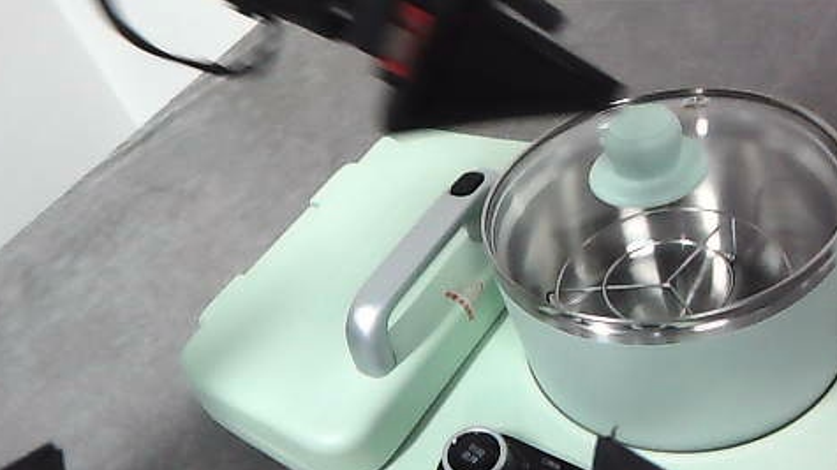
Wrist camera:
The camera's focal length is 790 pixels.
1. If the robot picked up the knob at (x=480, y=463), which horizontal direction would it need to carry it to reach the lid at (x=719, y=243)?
Right.
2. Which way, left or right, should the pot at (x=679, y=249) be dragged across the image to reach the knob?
Left.
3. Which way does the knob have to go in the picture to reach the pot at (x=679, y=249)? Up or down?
Up.
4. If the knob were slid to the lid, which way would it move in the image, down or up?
Up.
